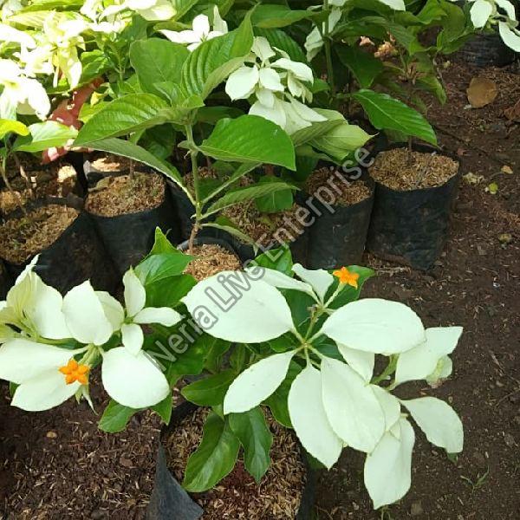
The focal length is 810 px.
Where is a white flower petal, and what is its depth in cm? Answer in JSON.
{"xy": [239, 308], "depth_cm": 68.1}
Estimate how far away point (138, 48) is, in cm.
90.4
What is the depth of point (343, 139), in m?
0.99
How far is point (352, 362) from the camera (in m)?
0.67
